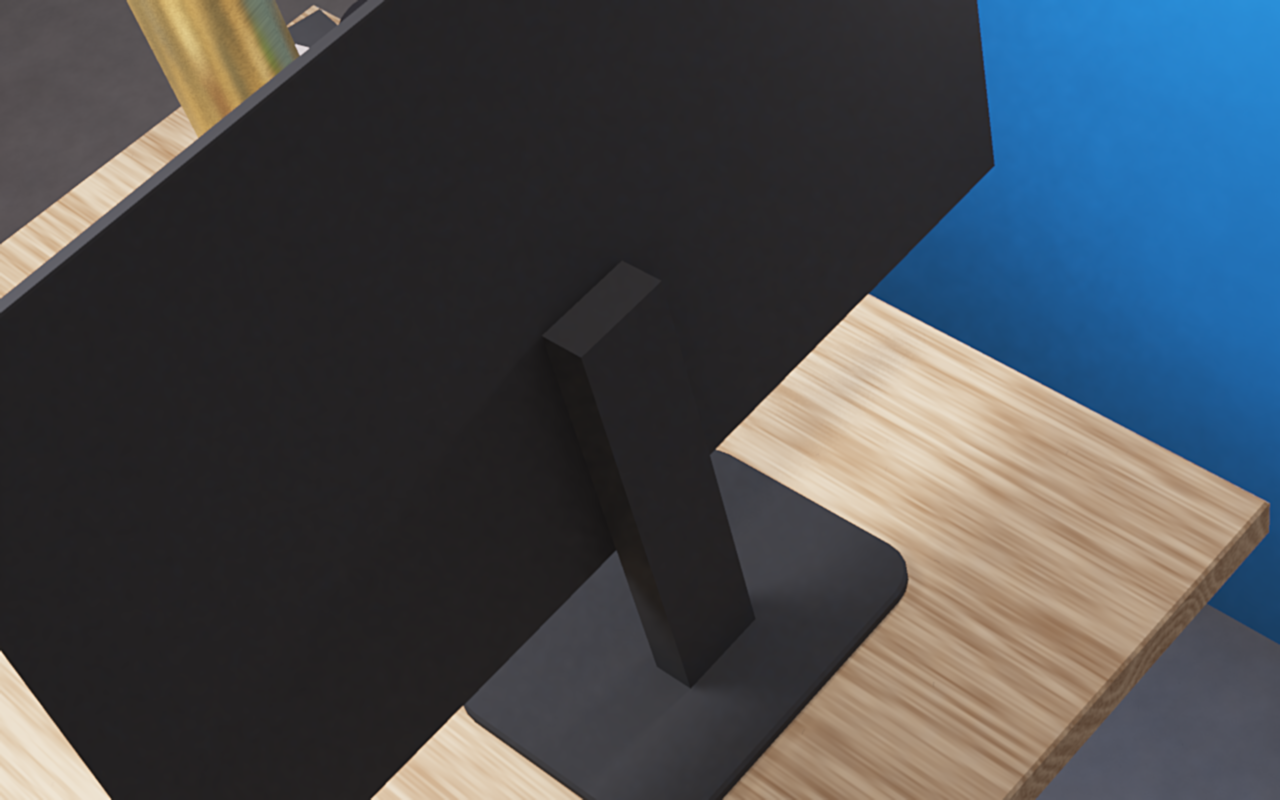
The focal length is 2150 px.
Question: Given the surface at (x=335, y=515) and the surface at (x=724, y=457), return the one farther from the camera.
Answer: The surface at (x=724, y=457)

Question: Given the surface at (x=690, y=231) and the surface at (x=1228, y=101), return the one farther from the camera.
Answer: The surface at (x=1228, y=101)

Question: Given the surface at (x=1205, y=723) and the surface at (x=1159, y=579), return the one farther from the camera.
Answer: The surface at (x=1205, y=723)

Question: What's the depth to the surface at (x=578, y=598)? Round it.
Answer: ~1.2 metres

Question: Give me the direct distance from the surface at (x=578, y=598) to the surface at (x=1228, y=101). Round it.
Answer: ~0.6 metres

